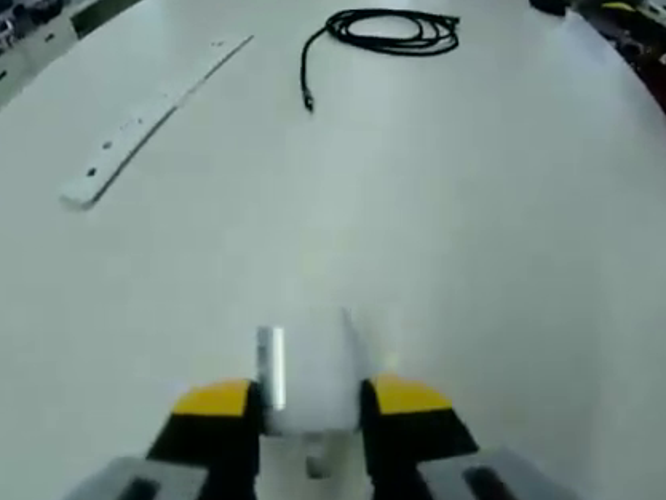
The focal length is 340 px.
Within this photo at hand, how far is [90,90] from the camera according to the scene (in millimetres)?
341

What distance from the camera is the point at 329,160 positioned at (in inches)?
8.48

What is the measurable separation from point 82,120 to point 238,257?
1.012 ft

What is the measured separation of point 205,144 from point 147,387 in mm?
180

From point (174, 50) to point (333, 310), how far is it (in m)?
0.440

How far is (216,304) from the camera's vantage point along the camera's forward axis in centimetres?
16.3

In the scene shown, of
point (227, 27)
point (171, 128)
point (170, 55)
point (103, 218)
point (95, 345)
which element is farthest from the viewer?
point (227, 27)

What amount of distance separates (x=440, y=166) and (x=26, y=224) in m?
0.347

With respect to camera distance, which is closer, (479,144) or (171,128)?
(479,144)

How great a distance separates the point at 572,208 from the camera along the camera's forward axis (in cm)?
18.1

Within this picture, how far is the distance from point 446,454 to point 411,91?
266mm

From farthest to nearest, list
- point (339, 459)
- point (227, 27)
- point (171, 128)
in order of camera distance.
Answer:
1. point (227, 27)
2. point (171, 128)
3. point (339, 459)

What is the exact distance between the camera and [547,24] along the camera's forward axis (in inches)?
15.07

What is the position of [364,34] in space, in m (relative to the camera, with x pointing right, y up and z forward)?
(0.042, 0.248, 0.332)

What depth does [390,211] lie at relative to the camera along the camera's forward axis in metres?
0.189

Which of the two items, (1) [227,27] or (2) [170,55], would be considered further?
(1) [227,27]

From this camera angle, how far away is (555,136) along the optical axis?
0.221 metres

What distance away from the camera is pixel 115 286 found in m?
0.171

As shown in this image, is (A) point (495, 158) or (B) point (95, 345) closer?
(B) point (95, 345)

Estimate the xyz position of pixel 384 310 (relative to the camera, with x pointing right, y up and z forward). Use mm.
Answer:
(24, -29, 157)

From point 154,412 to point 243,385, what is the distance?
0.072 metres

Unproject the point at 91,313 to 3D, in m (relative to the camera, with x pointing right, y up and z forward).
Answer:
(-0.142, -0.041, 0.161)

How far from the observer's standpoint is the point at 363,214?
0.620ft
